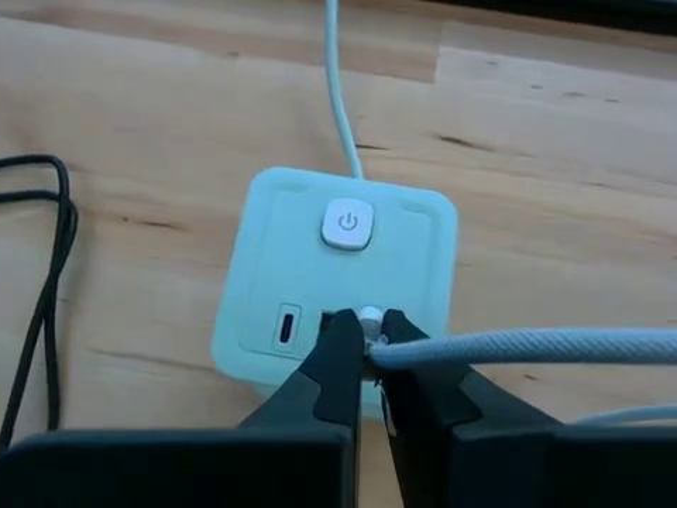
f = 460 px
What distance separates the power button seen at (347,225) from the point at (385,59)?

approx 6.1 inches

How far is the small port seen at (284,328) from where the picture was taken?

It's 5.2 inches away.

Give the 3D distance separating the point at (50,117) and the small port seen at (284,328).

I'd say 8.1 inches.

how far is the wooden worktop seen at (611,155) from the pale power cube seen at (287,225) in real life

Estimated: 7.5 inches.

